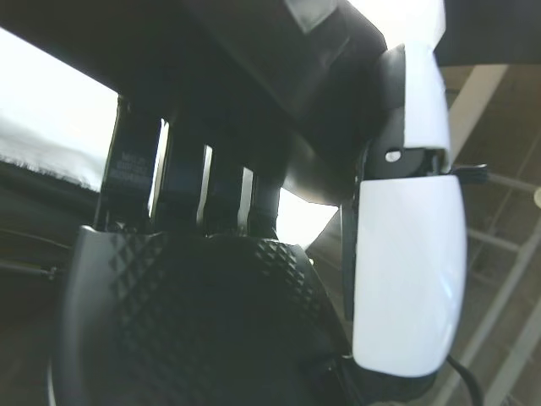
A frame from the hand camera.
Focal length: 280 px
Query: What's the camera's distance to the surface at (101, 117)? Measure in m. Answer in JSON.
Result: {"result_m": 0.32}
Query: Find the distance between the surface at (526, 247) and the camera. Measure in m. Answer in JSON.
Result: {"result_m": 1.54}
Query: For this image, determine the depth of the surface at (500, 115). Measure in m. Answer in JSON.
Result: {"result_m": 1.74}
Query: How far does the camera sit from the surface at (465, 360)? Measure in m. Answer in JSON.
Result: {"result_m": 1.39}
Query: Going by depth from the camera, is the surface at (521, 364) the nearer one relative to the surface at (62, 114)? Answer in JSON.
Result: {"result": false}
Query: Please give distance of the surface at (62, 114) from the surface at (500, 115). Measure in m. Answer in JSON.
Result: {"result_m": 2.26}
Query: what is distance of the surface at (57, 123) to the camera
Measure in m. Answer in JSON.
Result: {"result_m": 0.29}
